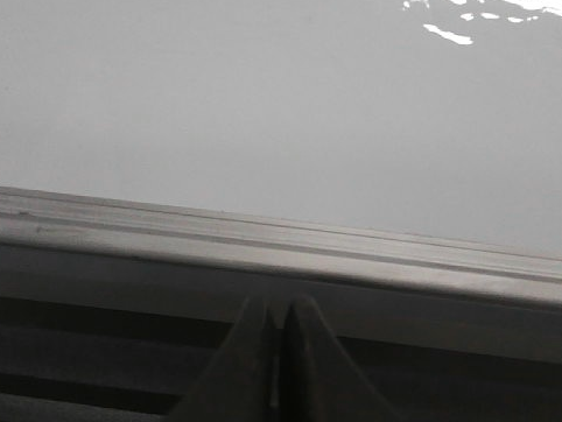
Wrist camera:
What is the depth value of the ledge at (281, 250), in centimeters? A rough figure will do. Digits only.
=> 20
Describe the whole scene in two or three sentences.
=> A smooth, pale grey surface fills the upper part of the view, with bright white glare in the top right corner. Below it, a ridged metallic-looking strip runs across the photo, sloping slightly down to the right. Under the strip are darker grey horizontal bands with black gaps, and a dark pointed gripper shows at the bottom.
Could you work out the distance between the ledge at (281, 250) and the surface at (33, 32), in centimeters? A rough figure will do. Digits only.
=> 12
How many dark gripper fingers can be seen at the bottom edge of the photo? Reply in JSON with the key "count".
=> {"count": 2}
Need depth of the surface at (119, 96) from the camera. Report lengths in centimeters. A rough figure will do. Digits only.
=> 20
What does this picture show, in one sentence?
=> It shows a plain light grey surface edged by a silvery ridged strip, with shadowy horizontal bands below and a dark gripper pointing in from the bottom.
